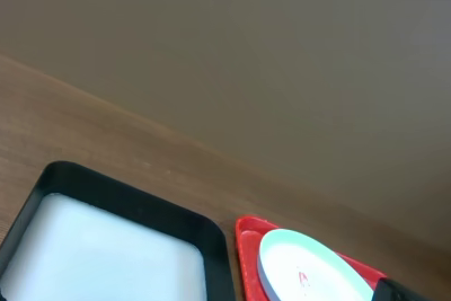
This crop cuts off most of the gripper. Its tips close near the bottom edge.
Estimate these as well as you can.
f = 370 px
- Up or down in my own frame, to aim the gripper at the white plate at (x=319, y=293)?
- Down
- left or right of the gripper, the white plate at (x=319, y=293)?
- Right
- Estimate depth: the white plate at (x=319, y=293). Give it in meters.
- ~0.445 meters
